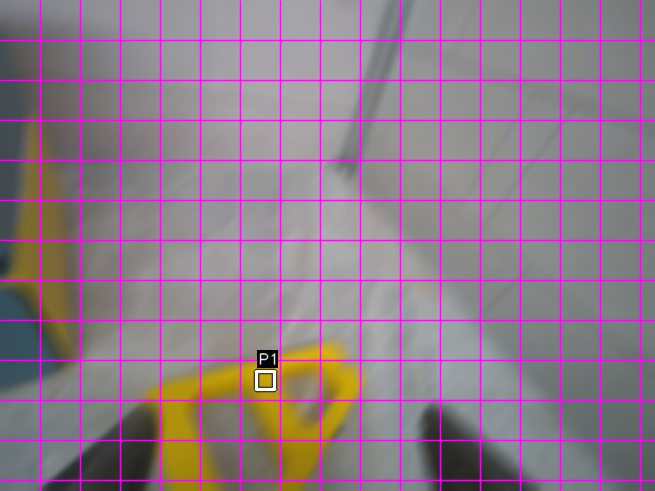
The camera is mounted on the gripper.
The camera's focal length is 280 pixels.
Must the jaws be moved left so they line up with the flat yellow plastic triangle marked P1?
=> Yes
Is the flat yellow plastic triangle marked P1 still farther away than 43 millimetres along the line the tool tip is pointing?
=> Yes
